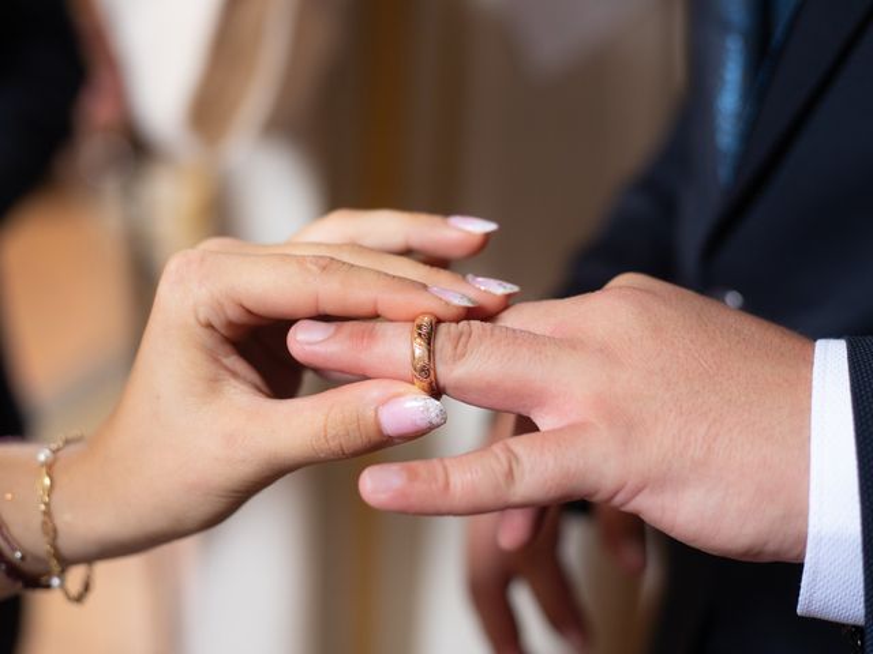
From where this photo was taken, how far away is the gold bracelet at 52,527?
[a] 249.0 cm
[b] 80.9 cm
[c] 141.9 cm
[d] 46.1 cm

[d] 46.1 cm

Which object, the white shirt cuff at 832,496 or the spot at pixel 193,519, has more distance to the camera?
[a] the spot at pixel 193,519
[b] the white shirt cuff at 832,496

[a] the spot at pixel 193,519

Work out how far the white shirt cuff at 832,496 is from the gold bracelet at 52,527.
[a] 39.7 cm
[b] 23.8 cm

[b] 23.8 cm

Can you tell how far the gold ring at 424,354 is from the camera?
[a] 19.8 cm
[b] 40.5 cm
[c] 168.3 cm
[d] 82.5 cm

[b] 40.5 cm

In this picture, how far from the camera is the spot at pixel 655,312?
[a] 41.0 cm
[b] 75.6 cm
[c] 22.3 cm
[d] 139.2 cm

[a] 41.0 cm

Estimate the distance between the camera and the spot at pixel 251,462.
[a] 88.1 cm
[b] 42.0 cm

[b] 42.0 cm

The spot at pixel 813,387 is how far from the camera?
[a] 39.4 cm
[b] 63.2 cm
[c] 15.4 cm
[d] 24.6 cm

[a] 39.4 cm

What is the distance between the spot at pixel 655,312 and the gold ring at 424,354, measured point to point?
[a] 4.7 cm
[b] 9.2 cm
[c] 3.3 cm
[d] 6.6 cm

[d] 6.6 cm

